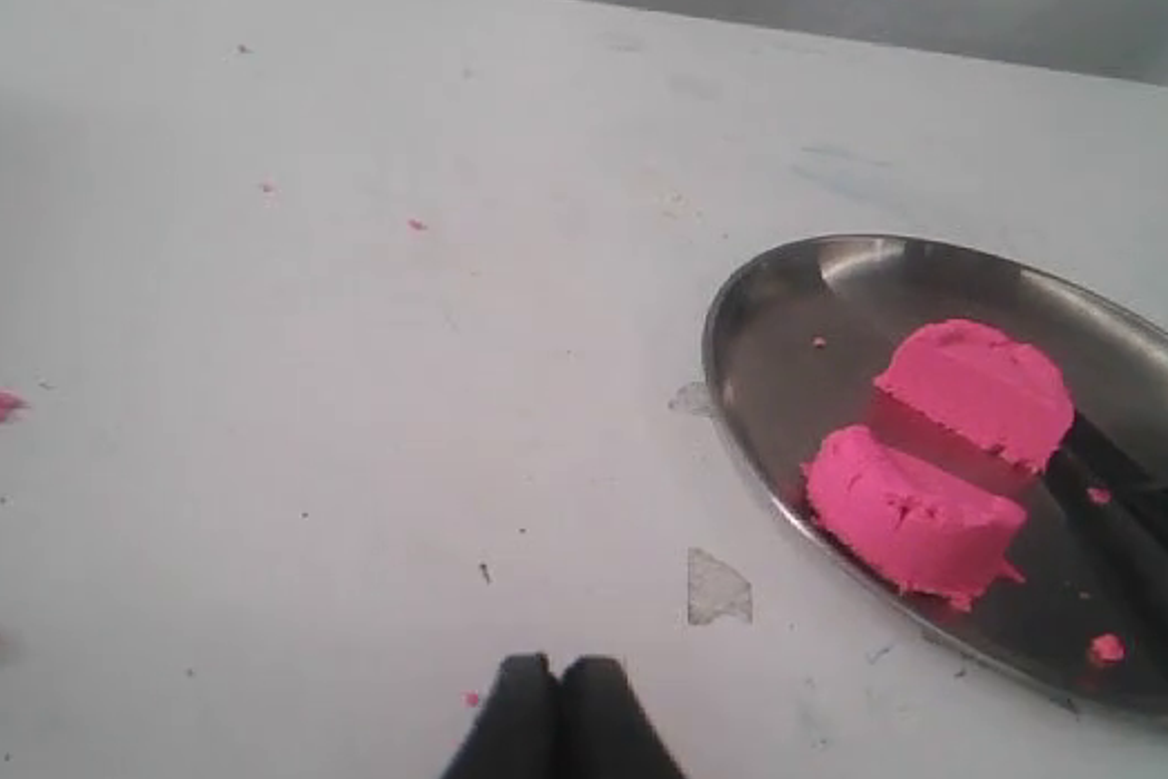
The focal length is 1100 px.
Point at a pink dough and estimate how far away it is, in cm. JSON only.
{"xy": [923, 527], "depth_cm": 34.3}
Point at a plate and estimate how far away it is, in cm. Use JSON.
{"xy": [1153, 570], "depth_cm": 38.4}
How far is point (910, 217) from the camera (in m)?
0.557
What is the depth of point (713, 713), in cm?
30.6
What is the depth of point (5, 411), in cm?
33.2
